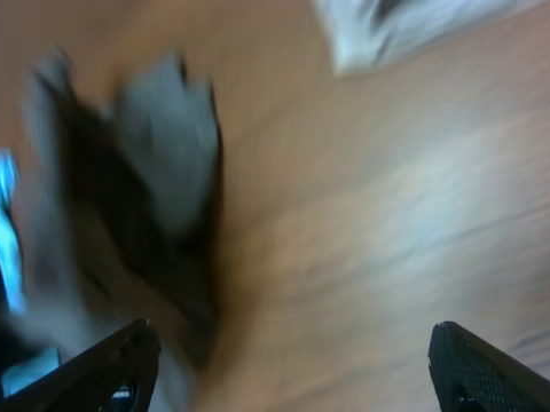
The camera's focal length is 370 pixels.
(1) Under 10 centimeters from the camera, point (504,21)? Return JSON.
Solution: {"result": false}
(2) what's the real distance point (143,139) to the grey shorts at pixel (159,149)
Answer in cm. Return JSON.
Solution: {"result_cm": 2.9}
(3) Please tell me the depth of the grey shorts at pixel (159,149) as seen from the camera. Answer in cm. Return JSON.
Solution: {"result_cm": 48.6}
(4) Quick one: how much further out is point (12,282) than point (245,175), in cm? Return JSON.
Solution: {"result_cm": 21.7}
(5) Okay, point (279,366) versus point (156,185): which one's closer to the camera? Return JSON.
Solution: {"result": "point (279,366)"}
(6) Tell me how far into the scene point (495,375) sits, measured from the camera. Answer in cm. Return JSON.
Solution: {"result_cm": 6.4}
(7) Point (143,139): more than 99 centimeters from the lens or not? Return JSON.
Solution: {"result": false}
